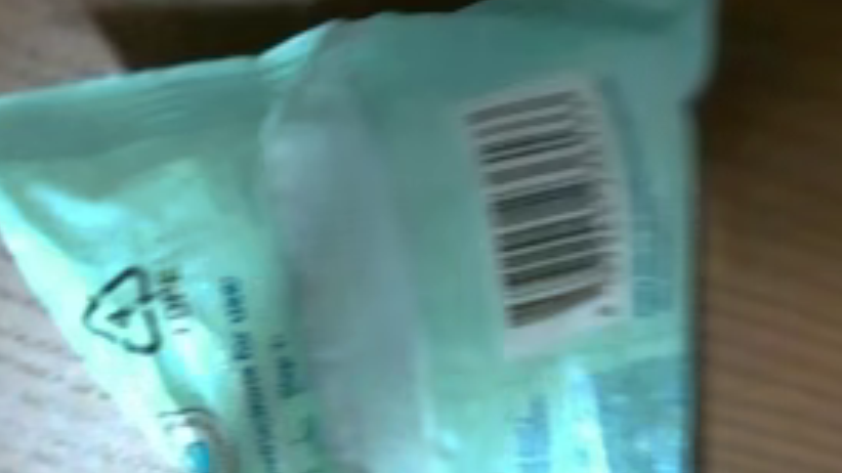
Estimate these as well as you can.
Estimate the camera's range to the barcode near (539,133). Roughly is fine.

10 centimetres

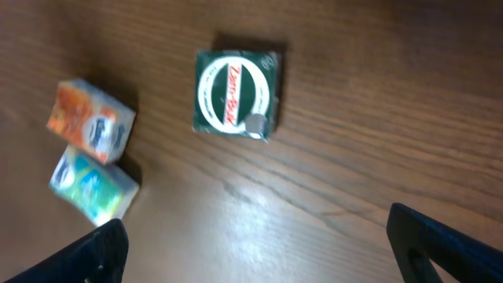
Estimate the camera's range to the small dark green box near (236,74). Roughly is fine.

19 centimetres

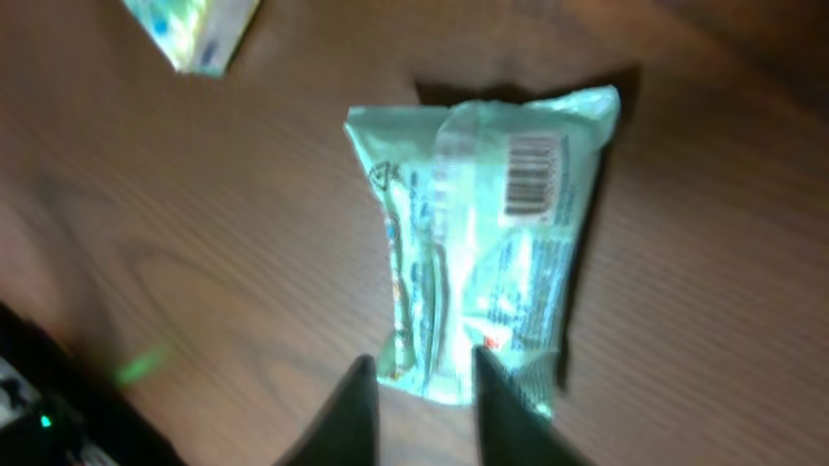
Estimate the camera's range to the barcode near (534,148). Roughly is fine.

12 centimetres

